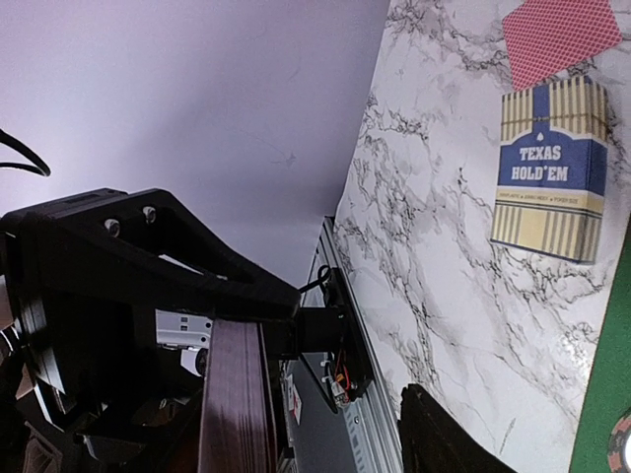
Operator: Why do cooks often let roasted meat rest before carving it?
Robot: Resting helps the meat hold on to its juices when it is cut.
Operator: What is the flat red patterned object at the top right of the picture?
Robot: A playing card, face down.
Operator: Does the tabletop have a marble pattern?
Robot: Yes, it does.
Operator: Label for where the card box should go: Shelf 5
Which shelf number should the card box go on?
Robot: The card box should go on shelf 5.
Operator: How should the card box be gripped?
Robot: Gently by its sides, without crushing it.
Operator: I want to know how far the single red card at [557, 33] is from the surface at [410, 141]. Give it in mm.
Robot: 191 millimeters or so.
